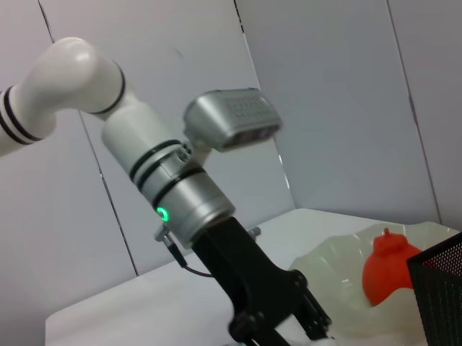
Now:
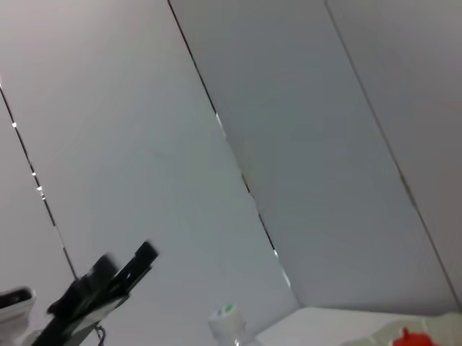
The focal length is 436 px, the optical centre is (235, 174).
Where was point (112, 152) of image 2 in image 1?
[132, 43]
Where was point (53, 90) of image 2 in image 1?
out of view
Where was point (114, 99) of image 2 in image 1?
out of view
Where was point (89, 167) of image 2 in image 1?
[110, 57]
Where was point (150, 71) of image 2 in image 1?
out of view
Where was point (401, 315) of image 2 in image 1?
[385, 221]
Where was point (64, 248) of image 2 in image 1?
[86, 132]
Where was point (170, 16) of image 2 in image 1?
out of view
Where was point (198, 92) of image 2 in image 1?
out of view
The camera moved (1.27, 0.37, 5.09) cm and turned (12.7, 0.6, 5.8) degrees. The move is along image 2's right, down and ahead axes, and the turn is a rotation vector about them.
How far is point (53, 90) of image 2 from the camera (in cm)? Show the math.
Match in image 1: out of view, so can't triangulate
Depth by eye ≈ 85.8 cm
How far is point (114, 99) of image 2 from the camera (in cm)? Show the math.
Match in image 1: out of view, so can't triangulate
Depth by eye ≈ 90.6 cm
